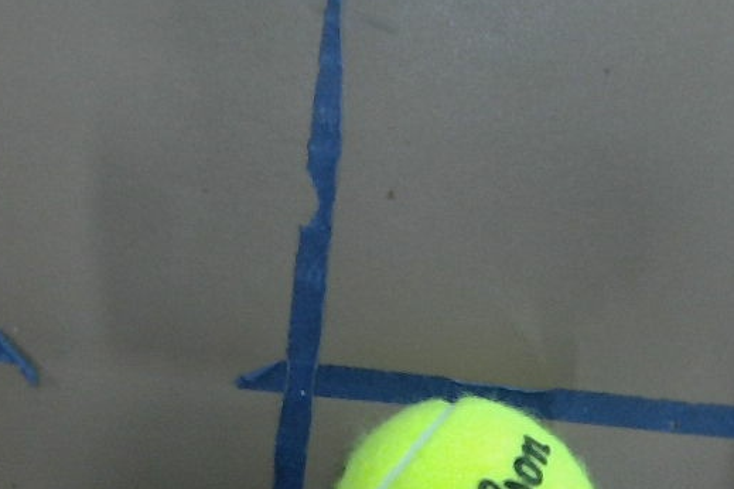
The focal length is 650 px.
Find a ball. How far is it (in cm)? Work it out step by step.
Position in the image: (464, 474)
Edge pixels: (344, 472), (586, 472)
Apparent size = 586 - 344 = 242 px
Physical size ≈ 5.8 cm
Distance from the camera = focal length × physical size / apparent size = 650 × 5.8 / 242 = 15.6 cm
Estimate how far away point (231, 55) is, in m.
0.196
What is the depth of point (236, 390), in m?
0.198
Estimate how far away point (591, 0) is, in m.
0.196
